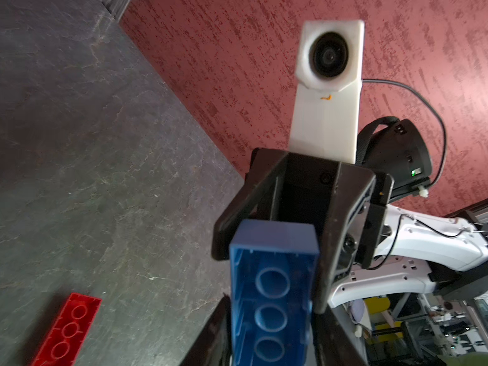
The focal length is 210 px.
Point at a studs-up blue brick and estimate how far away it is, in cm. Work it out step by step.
Position in the image: (273, 249)
Endpoints: (232, 296), (310, 296)
Size in the image = 310 - 232 = 78 px
Actual size ≈ 2.9 cm
Distance = focal length * actual size / size in the image = 210 * 2.9 / 78 = 7.8 cm
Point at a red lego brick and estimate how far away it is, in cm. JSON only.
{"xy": [55, 358], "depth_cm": 20.5}
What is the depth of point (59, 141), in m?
0.308
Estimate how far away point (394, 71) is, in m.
0.511
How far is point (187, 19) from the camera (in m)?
0.546
